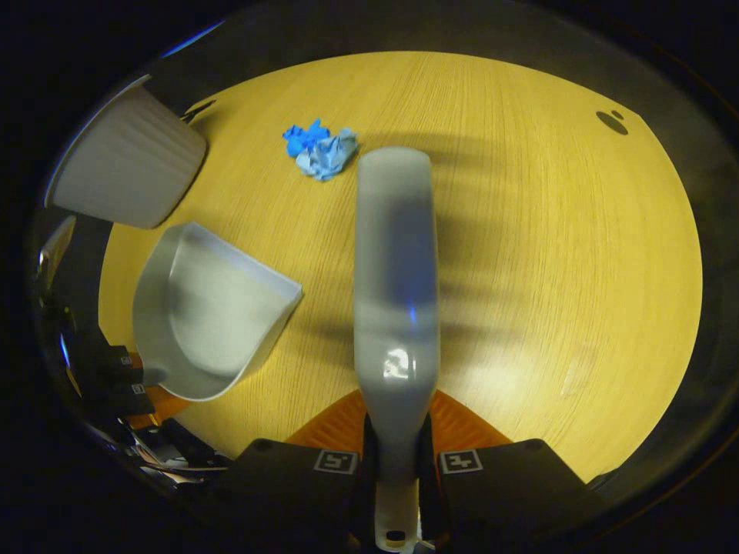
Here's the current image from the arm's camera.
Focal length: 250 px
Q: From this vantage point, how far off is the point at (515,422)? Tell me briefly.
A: The camera is 135 mm from the point at (515,422).
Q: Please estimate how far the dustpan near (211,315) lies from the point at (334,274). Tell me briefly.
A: I get 143 mm.
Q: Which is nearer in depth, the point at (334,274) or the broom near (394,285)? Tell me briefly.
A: Going with the broom near (394,285).
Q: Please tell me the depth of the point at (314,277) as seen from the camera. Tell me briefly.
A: The point at (314,277) sits about 185 mm away.
